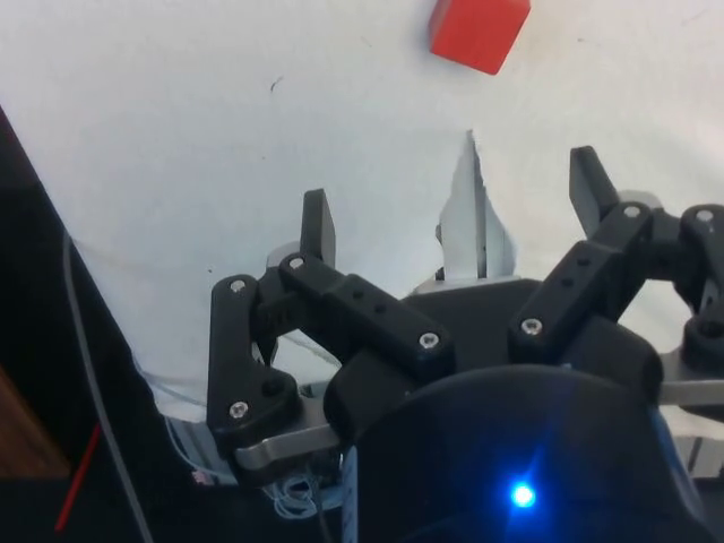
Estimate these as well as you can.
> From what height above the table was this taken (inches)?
19.3 inches
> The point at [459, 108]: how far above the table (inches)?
0.0 inches
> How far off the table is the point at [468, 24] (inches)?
2.1 inches
